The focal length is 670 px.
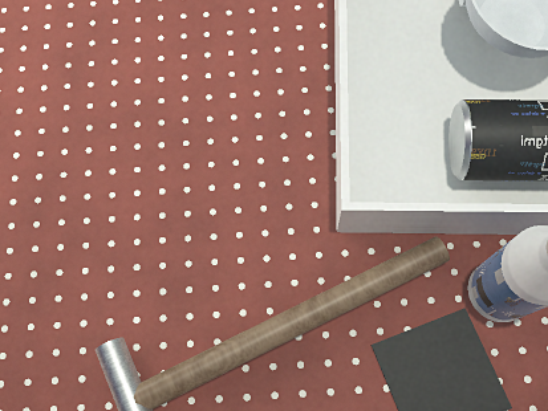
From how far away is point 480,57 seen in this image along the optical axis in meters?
0.679

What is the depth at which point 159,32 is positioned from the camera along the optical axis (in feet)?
2.312

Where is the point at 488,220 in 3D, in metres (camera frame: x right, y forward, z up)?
(0.187, 0.585, -0.013)

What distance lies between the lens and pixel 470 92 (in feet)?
2.193

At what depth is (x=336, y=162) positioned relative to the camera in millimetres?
650

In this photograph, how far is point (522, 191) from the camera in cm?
63.7

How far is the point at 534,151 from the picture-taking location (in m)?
0.578

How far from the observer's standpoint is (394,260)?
60.3 cm

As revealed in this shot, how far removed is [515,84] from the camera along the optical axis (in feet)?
2.196

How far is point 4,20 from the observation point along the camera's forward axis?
0.716 meters
